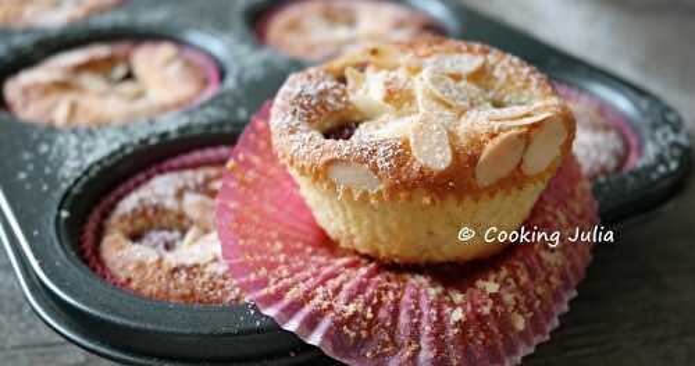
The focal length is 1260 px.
The pink cupcake liner near 125,189 is at a depth of 0.354 m.
The muffin near 420,146 is at a depth of 0.289 m.
The sliced almond near 453,89 is at a depth of 0.306 m.
The muffin near 420,146 has a width of 0.070 m.
